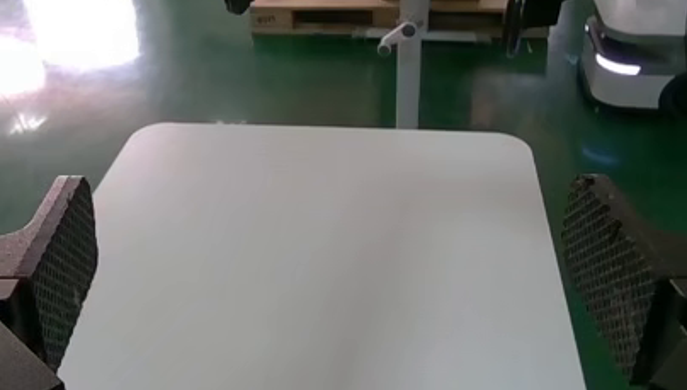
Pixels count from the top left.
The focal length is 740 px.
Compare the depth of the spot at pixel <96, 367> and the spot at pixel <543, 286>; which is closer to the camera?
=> spot at pixel <96, 367>
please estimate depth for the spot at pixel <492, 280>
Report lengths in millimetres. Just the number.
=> 748
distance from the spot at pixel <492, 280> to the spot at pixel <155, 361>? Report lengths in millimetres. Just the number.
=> 333
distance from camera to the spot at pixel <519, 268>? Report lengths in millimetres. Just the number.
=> 768
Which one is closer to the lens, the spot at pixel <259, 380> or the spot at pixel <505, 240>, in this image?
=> spot at pixel <259, 380>
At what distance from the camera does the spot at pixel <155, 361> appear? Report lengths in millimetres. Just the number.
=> 633
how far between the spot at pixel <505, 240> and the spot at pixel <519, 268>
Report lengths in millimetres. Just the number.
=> 39
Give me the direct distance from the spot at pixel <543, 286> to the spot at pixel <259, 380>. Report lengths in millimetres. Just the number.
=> 300
